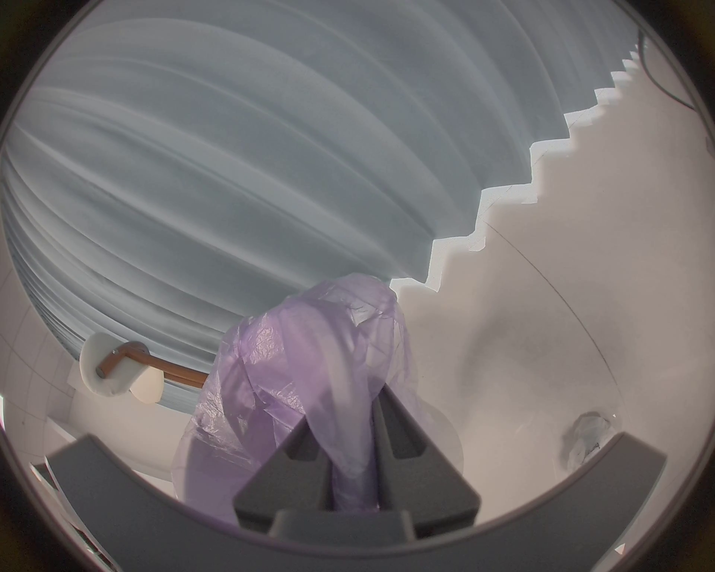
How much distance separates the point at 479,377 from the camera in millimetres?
336

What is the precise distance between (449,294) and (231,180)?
1.983 feet

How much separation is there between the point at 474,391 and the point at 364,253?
426mm

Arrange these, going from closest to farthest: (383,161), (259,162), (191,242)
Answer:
(259,162) < (383,161) < (191,242)

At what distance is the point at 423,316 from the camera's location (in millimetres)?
521

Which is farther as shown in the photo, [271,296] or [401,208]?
[271,296]

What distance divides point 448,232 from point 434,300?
0.631ft

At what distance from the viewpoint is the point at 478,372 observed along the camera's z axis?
34.3 centimetres

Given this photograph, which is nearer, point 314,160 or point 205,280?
point 314,160

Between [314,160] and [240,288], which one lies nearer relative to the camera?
[314,160]

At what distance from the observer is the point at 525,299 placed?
0.319 metres

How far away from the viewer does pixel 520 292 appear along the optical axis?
33.2cm

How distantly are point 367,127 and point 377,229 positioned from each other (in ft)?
0.689

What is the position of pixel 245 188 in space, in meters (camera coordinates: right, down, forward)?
(-0.262, -0.229, 0.383)

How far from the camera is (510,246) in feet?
1.252

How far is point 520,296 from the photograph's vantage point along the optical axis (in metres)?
0.329

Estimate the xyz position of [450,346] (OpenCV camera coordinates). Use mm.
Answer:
(223, 143, 421)

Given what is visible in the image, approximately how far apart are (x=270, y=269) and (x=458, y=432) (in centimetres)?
55.9

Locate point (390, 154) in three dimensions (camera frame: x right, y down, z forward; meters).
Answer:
(0.063, -0.248, 0.315)

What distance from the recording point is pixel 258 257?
0.420 metres

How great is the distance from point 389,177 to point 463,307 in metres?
0.348

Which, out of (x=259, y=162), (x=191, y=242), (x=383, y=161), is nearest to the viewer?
(x=259, y=162)

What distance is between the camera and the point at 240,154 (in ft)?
0.861
